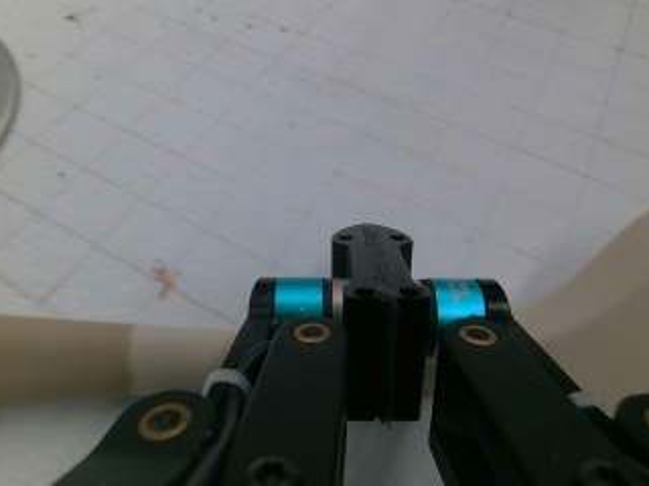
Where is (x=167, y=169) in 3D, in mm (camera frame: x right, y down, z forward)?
(-50, -24, 141)

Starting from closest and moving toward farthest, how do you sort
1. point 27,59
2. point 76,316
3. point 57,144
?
point 76,316
point 57,144
point 27,59

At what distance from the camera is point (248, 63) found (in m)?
0.170

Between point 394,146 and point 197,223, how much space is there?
0.228 feet

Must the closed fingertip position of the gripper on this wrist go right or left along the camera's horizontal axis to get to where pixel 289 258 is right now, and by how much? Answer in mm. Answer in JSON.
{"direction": "left", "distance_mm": 20}

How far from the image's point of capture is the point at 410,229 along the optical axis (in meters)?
0.131

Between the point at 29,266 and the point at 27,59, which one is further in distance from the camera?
the point at 27,59

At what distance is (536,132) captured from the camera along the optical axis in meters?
0.155

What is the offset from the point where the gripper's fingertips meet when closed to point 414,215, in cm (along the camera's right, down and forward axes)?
(1.8, -1.6, 2.0)

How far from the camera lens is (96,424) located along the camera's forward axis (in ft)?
0.320

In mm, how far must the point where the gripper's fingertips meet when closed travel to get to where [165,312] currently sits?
52

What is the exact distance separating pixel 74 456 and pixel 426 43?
18.3cm

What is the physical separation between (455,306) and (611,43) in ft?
0.571

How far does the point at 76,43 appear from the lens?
0.572ft

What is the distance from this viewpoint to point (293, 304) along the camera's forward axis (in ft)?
0.262

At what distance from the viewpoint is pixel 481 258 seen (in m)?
0.127

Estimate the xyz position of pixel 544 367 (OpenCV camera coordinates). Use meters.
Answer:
(0.033, 0.019, 0.066)

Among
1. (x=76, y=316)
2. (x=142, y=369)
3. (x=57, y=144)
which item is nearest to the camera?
(x=142, y=369)

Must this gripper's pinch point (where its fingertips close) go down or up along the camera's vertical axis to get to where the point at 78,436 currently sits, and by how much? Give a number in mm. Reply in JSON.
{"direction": "down", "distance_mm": 36}

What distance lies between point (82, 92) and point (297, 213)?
0.096 metres

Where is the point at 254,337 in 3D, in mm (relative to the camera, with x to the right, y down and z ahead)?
(-12, 16, 76)

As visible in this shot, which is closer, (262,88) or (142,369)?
(142,369)

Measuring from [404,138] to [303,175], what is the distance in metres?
0.038

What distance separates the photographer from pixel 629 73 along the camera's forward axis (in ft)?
0.573

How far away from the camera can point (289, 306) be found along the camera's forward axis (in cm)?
8.0

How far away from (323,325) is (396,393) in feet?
0.062

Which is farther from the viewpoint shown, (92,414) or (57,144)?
(57,144)
